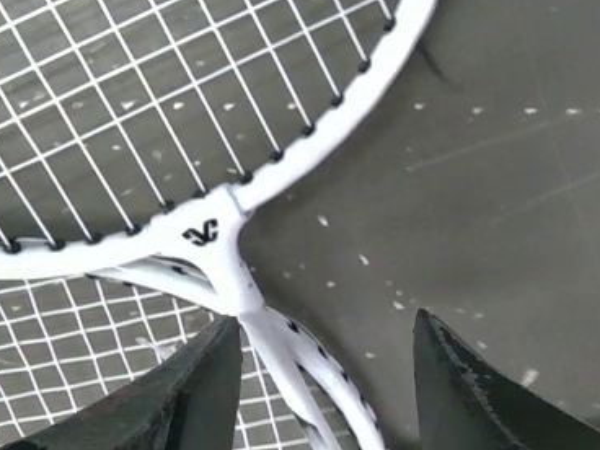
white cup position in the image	no white cup visible
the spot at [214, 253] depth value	15 cm
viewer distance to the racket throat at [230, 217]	15 cm
